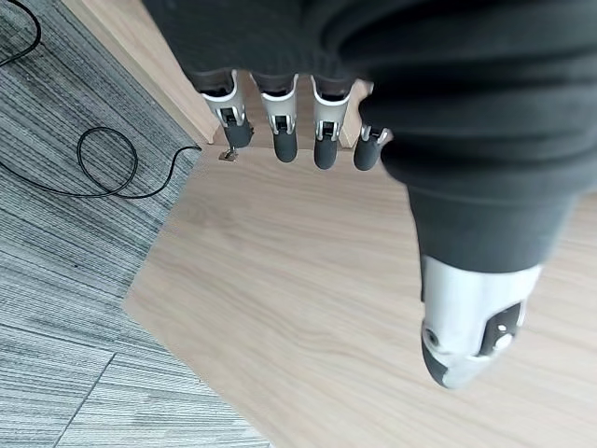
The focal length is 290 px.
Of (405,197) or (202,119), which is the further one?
(202,119)

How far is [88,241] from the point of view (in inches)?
24.76

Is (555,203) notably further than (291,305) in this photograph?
No

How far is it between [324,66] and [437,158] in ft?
0.115

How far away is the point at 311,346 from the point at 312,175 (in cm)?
27.6

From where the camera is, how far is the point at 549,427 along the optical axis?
0.271 metres

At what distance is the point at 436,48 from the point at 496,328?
64 millimetres

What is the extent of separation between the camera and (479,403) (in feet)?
0.991

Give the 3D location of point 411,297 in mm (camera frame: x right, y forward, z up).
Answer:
(132, 363, -71)

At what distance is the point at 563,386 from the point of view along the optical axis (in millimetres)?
276

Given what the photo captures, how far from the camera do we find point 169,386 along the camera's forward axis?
0.891 meters

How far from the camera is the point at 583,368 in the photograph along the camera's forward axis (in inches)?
10.78

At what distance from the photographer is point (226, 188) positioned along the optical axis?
0.608 metres

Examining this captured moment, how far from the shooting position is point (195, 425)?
1.009 m

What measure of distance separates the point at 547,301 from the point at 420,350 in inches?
5.44

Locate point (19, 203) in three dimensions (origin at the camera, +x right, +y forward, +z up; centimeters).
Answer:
(-51.3, 52.8, 6.4)

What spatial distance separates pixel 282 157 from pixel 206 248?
1.400ft

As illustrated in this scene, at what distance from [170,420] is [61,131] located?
0.855 metres

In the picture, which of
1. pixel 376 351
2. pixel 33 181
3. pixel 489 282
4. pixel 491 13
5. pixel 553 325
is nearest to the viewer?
pixel 491 13

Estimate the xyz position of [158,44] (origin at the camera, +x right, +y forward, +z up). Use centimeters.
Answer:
(-29.0, 58.4, 38.5)

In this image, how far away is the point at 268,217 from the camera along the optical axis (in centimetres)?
52.3

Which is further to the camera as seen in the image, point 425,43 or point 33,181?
point 33,181

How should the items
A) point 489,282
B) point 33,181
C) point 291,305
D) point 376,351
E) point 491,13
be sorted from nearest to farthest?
point 491,13 → point 489,282 → point 376,351 → point 291,305 → point 33,181
